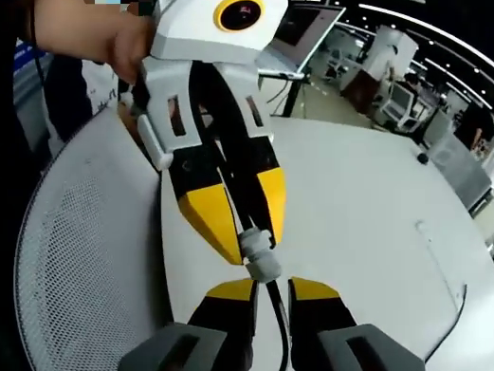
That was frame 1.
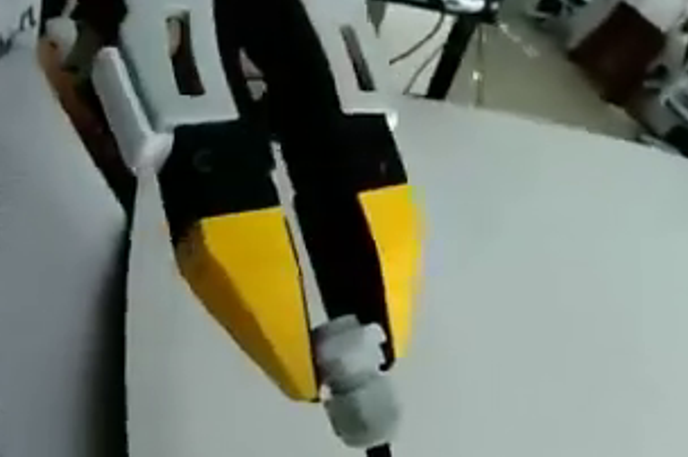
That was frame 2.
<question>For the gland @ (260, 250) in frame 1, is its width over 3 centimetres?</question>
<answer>No.</answer>
